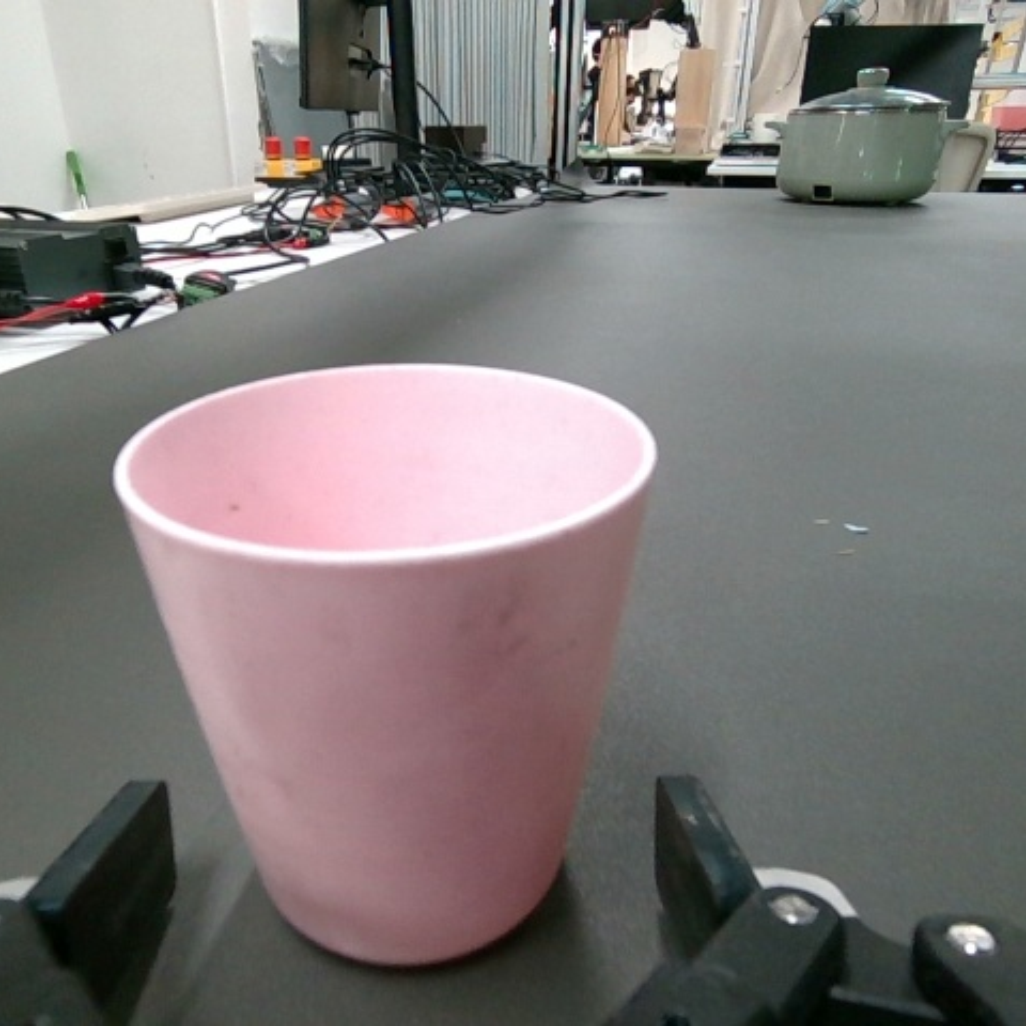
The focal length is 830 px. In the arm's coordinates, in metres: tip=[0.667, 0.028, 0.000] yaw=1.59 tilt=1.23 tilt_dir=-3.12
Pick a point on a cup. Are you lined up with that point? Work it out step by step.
Cup: at (447, 672)
Spot straight below the gripper: (418, 835)
Error right in the picture ~ 0.009 m
Error up in the picture ~ -0.043 m, after correcting for the viewing angle (in raw pixels, the point is above the landing spot)
Picture right, in the arm's axes = (cos(yaw), sin(yaw)) = (cos(1.59), sin(1.59)) = (-0.019, 1.000)
Picture up, in the arm's axes = (-sin(yaw), cos(yaw)) = (-1.000, -0.019)
Move = error right * picture right + error up * picture up = 0.009 * (-0.019, 1.000) + (-0.043) * (-1.000, -0.019) = (0.043, 0.010) m
Target = tip + move = (0.667, 0.028) + (0.043, 0.010) = (0.710, 0.038) m
Length of the move = sqrt(0.043**2 + 0.010**2) = 0.044 m
Lined up (within 0.02 m)? 0.044 >= 0.02, so no
